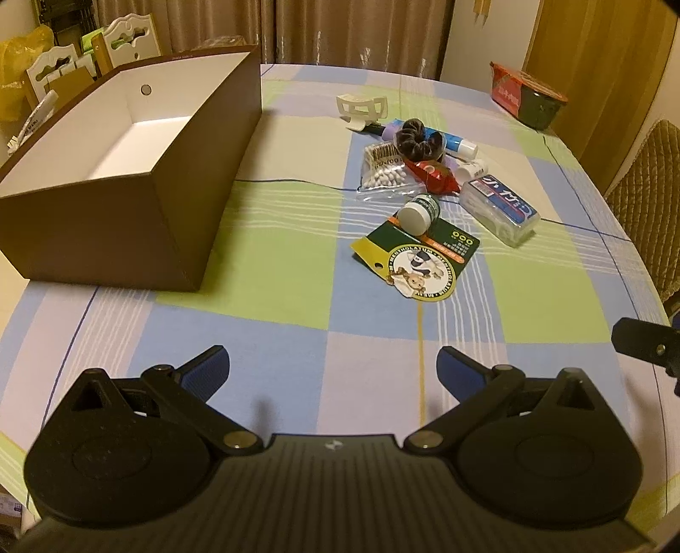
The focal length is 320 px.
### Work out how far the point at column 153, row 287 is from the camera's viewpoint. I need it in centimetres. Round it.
approximately 24 cm

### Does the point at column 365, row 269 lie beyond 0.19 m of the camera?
yep

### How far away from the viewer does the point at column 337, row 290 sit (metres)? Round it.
approximately 0.26 m

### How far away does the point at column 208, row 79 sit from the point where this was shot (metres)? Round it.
approximately 0.39 m

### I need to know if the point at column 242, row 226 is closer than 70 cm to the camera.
yep

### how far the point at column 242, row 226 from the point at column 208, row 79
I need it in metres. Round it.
approximately 0.29 m

